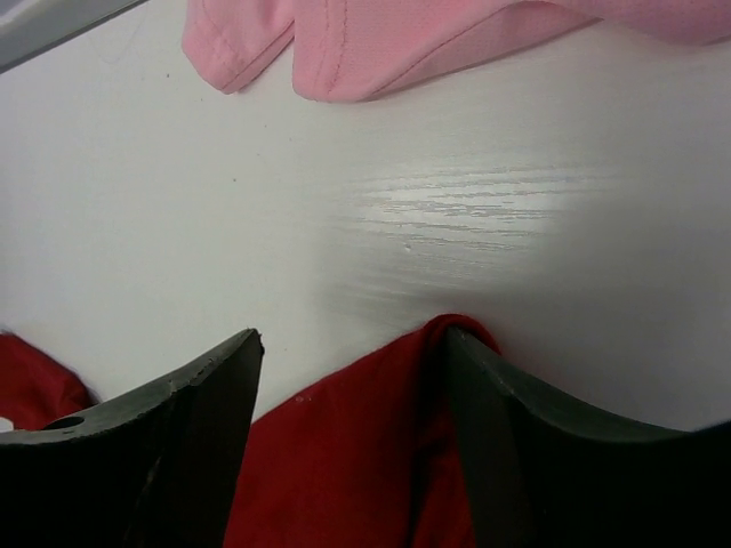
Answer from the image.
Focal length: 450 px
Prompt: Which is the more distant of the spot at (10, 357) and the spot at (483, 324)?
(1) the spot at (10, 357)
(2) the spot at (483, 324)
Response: (1) the spot at (10, 357)

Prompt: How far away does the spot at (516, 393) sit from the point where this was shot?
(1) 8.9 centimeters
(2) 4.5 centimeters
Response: (1) 8.9 centimeters

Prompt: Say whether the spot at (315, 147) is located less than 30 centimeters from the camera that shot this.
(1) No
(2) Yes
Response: (2) Yes

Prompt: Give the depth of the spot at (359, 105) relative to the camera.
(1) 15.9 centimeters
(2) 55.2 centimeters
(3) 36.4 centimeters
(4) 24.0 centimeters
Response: (1) 15.9 centimeters

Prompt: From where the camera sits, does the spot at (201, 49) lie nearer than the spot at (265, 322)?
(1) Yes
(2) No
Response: (1) Yes

